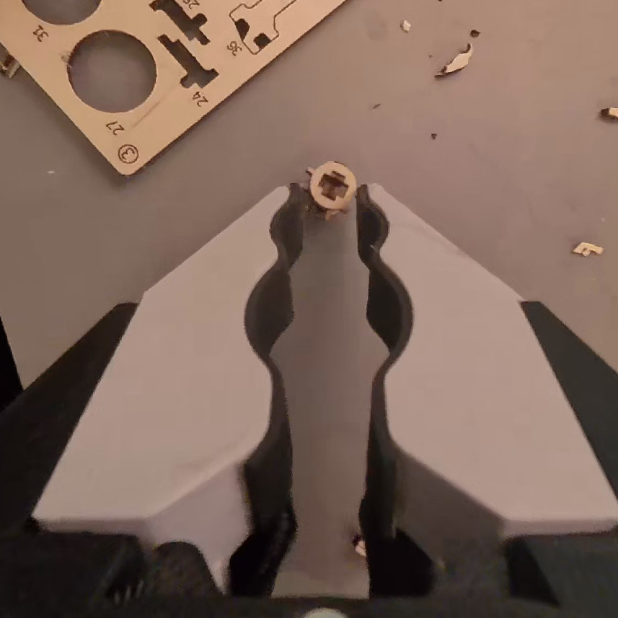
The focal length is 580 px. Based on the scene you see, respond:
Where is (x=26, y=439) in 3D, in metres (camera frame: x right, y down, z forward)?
(-0.035, 0.015, 0.075)

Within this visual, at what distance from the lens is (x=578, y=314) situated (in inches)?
6.80

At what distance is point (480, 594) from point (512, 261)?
12.5cm

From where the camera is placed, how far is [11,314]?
154 mm

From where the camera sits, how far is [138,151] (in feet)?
0.486

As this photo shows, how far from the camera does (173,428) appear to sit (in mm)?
76

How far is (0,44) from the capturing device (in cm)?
14.7

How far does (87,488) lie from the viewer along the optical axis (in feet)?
0.229

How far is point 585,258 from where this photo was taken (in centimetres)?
17.2

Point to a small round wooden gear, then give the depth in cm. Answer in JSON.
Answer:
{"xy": [332, 182], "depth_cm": 15.4}

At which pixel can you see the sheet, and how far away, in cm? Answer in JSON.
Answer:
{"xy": [314, 18], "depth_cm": 15.2}

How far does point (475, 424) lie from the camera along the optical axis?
0.075m

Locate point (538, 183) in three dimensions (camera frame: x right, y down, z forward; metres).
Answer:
(0.069, -0.039, 0.168)
